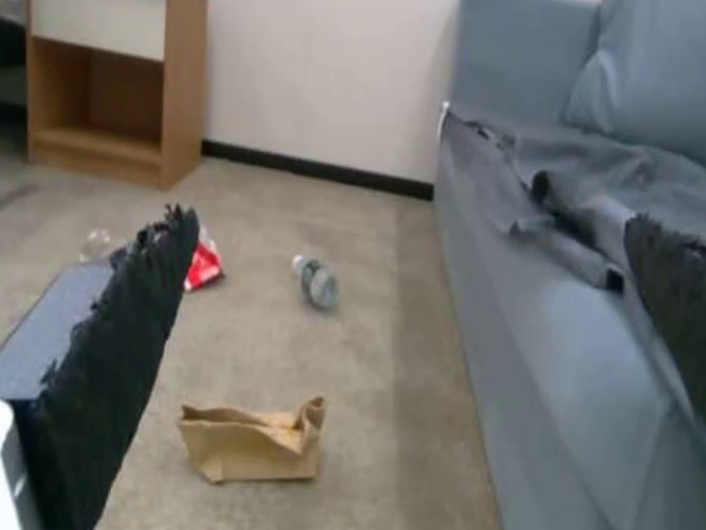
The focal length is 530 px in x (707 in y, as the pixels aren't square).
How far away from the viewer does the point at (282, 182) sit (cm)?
Around 177 cm
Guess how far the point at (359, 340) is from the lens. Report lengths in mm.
Around 1023 mm
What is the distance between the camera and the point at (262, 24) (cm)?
Around 177 cm
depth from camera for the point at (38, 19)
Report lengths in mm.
Around 1411 mm
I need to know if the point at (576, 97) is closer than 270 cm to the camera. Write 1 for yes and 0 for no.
1
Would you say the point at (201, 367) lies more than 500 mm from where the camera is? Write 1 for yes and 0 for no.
1
